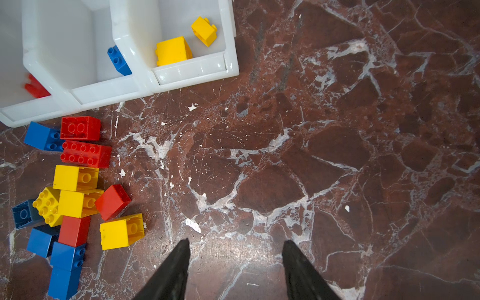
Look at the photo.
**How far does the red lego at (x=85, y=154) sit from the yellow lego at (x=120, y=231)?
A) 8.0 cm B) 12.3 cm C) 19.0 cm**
B) 12.3 cm

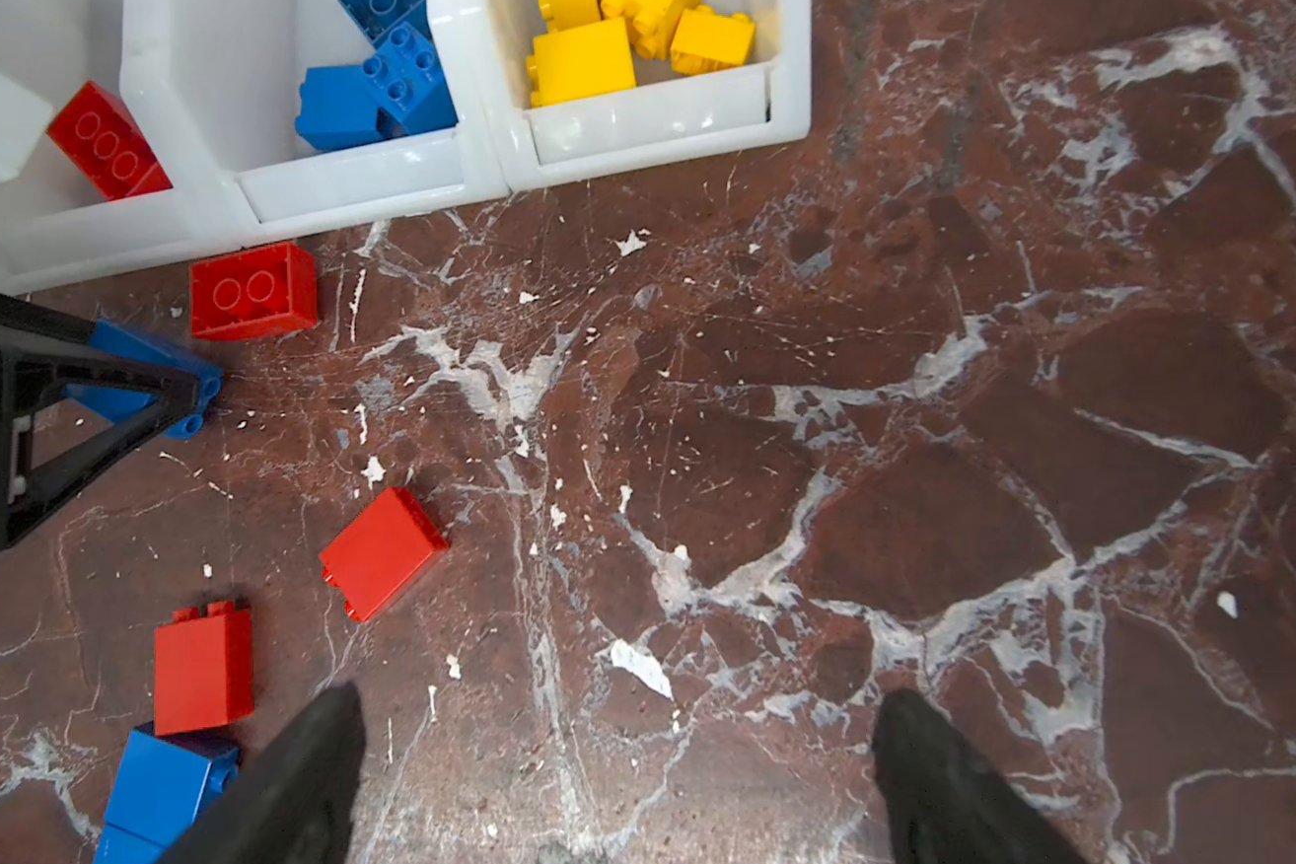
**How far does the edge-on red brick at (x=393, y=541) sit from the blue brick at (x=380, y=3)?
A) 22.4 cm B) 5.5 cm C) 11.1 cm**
A) 22.4 cm

